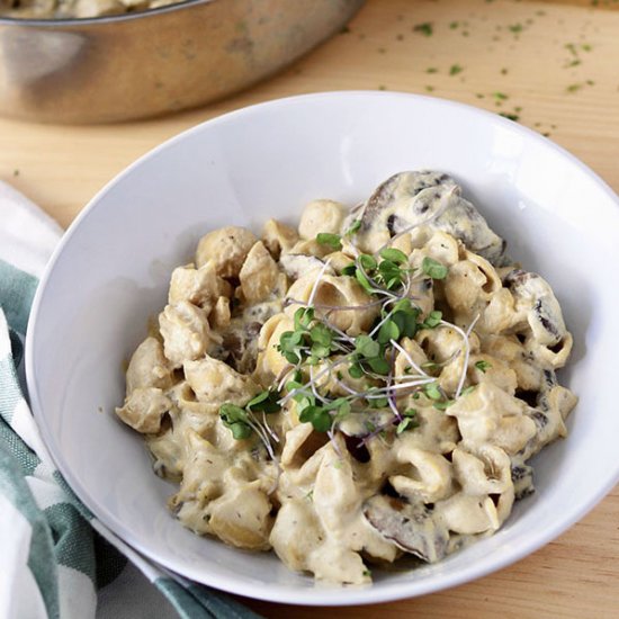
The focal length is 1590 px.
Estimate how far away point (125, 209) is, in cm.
60.9
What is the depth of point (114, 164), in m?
0.713
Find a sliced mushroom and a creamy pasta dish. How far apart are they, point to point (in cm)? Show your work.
Sliced mushroom: at (428, 212), depth ≈ 58.5 cm
Creamy pasta dish: at (352, 380), depth ≈ 53.8 cm
Gap across the image ≈ 6.7 cm
Depth gap = 58.5 − 53.8 = 4.7 cm
Total distance = √(gap across the image² + depth gap²) = √(6.7² + 4.7²) = 8.2 cm
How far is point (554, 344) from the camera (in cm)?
56.3
